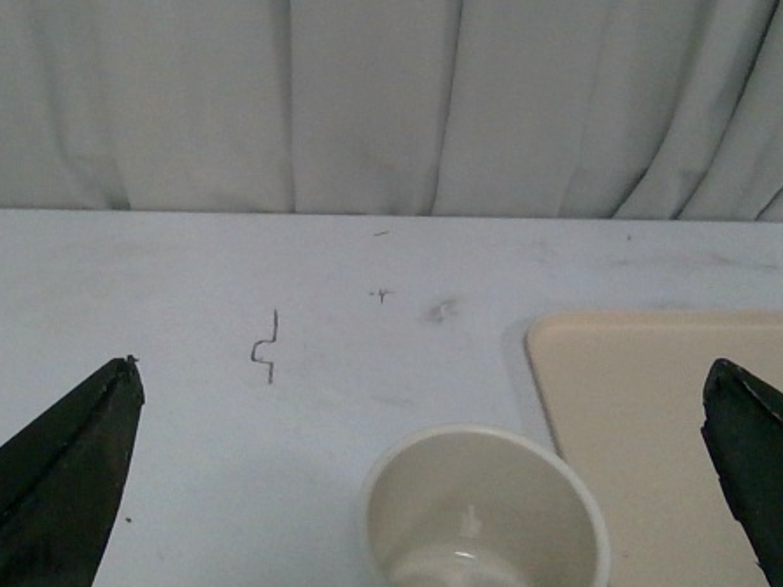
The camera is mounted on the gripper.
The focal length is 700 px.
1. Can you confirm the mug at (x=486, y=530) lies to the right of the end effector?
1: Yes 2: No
1
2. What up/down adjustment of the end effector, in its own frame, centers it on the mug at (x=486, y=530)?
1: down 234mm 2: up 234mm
1
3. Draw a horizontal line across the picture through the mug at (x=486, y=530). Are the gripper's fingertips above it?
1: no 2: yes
2
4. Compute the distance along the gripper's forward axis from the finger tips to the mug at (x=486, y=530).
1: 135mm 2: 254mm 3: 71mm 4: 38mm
1
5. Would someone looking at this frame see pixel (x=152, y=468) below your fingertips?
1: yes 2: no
1
